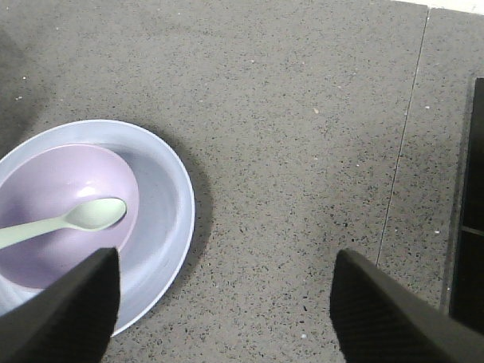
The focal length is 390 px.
> how much left or right till im lined up with the lavender bowl located at x=66, y=175
[centimetres] Use signs: + is right.
-15.6
> find the forward offset of the lavender bowl located at x=66, y=175 from the fingertips along the approach axis
[centimetres]
26.4
